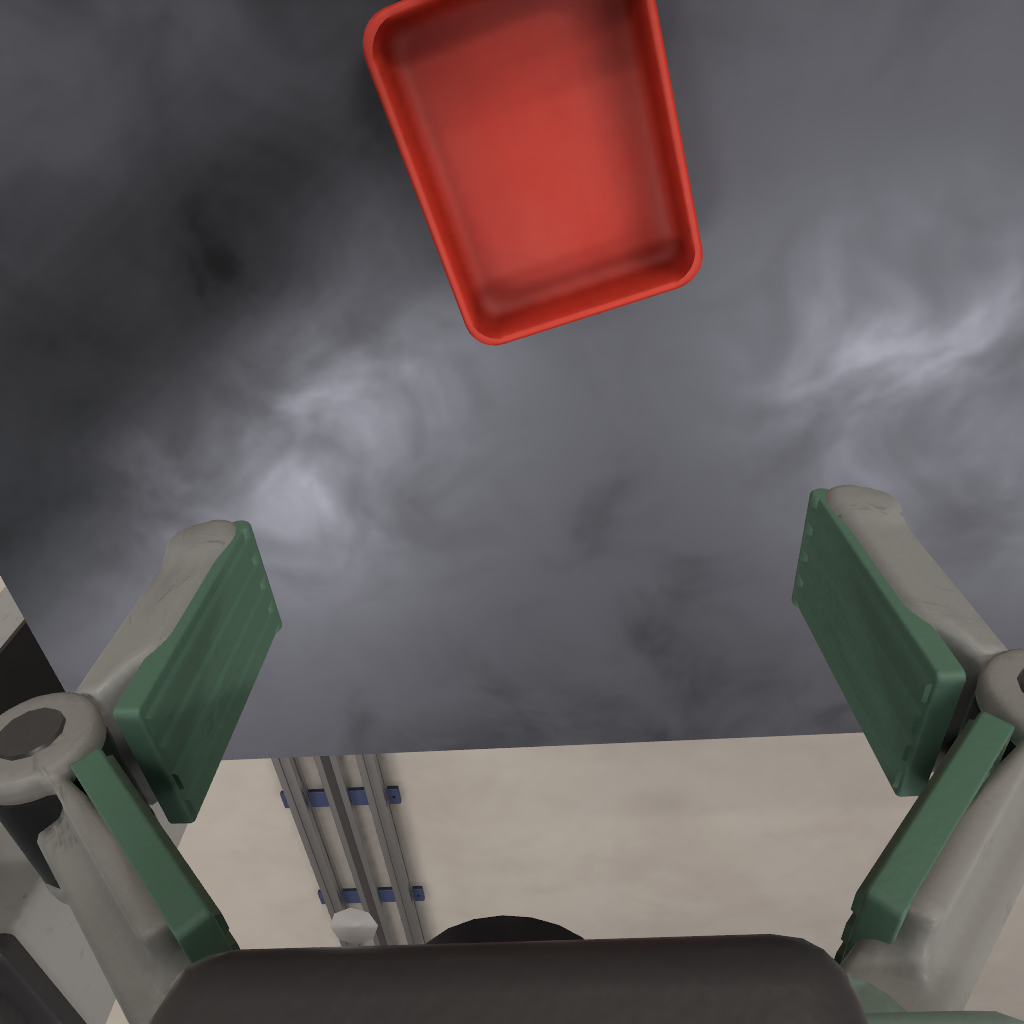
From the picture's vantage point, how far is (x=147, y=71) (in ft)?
0.762

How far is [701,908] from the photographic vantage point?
217.1 centimetres

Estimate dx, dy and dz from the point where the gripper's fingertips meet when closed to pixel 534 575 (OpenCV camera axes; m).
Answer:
(0.007, 0.021, 0.204)

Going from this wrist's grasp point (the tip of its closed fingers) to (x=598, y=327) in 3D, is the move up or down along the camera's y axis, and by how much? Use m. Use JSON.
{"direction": "up", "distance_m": 0.077}

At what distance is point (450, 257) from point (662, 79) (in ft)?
0.261

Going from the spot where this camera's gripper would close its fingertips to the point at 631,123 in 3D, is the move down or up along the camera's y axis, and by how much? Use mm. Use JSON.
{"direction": "up", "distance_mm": 132}

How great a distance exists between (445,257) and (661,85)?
0.260 ft

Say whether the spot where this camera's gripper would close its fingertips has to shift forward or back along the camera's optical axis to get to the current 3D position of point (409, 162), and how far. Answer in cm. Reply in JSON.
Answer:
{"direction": "forward", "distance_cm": 8.6}

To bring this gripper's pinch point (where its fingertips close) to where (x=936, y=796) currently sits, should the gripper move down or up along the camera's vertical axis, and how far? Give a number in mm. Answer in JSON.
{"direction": "down", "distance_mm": 21}

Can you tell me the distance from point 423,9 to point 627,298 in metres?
0.102

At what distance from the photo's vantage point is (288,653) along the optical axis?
36.7 cm

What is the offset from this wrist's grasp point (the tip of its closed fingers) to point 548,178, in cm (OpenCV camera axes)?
(0.9, -11.8, 11.0)

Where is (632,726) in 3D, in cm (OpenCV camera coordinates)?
(6.4, 11.4, 39.5)

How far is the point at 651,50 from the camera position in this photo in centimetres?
21.0

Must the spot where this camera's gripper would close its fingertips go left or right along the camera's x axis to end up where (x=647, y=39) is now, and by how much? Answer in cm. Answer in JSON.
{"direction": "right", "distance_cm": 3.5}

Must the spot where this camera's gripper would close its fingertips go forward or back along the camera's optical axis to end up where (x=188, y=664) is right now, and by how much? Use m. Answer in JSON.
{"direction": "back", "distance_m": 0.030}

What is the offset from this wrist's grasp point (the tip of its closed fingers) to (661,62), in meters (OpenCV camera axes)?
(0.039, -0.134, 0.072)

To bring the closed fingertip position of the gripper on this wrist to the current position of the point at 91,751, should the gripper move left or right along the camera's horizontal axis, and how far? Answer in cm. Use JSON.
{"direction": "left", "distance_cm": 5.5}

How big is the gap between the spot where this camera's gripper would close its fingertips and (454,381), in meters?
0.165

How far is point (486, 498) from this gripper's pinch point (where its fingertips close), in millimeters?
182
